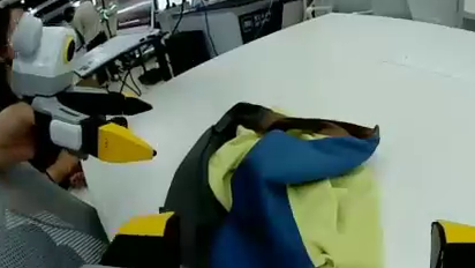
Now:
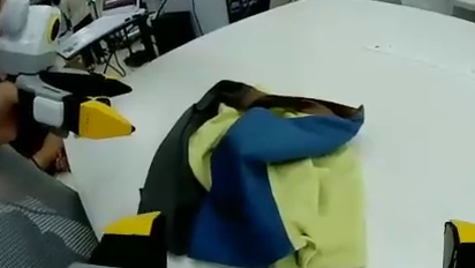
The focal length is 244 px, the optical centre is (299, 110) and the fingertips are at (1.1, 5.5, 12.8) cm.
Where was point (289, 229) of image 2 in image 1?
[309, 248]
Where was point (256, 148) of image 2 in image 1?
[276, 170]
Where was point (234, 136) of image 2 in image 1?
[254, 158]
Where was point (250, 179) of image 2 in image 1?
[270, 200]
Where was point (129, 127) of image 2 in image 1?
[150, 152]
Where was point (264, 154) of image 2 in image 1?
[284, 175]
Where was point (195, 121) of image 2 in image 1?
[214, 142]
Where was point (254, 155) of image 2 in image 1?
[273, 176]
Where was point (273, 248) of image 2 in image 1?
[294, 266]
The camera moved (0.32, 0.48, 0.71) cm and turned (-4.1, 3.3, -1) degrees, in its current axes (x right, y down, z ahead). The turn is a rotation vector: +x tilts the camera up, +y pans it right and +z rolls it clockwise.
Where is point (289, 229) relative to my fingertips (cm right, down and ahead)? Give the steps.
In image 1: (309, 248)
Lens distortion: too large to triangulate
Depth by eye ≈ 15.7 cm
Right of the camera ≈ -0.7 cm
Down from the camera ≈ 8.4 cm
Offset = (right, down, depth) − fingertips = (-0.7, 8.4, 15.7) − (1.1, 5.5, 12.8) = (-1.8, 2.9, 2.9) cm
Between the fingers? no
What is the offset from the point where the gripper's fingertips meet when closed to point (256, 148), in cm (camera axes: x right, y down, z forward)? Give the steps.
In image 1: (276, 170)
Lens distortion: small
With the camera's turn undone = (276, 170) rotated by (4.1, -3.3, 1) degrees = (261, 152)
Disparity in x = 261 − 256 = 5 px, too small to triangulate
Depth by eye ≈ 18.2 cm
Right of the camera = (x − centre x) × depth / focal length = (256 − 299) × 18.2 / 244 = -3.2 cm
Down from the camera = (y − centre y) × depth / focal length = (148 − 110) × 18.2 / 244 = 2.8 cm
Offset = (right, down, depth) − fingertips = (-3.2, 2.8, 18.2) − (1.1, 5.5, 12.8) = (-4.3, -2.7, 5.4) cm
Between the fingers? no
